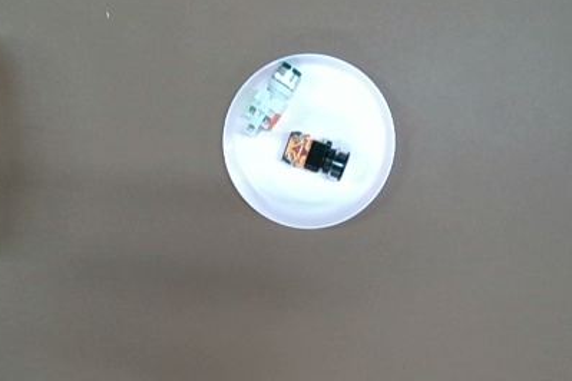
Ignore everything else; how wide is the pink plate at (367,185)? Roughly is fine.
approximately 19cm

Along the viewing direction, how far away is the switch at (316,156)? Roughly is fine.
approximately 58cm

Not the pixel distance, the real one: how far is the switch at (316,156) from the pink plate at (367,185)? Roughly is fine.
approximately 7cm

Say the depth of the pink plate at (367,185). Roughly is fine.
approximately 61cm

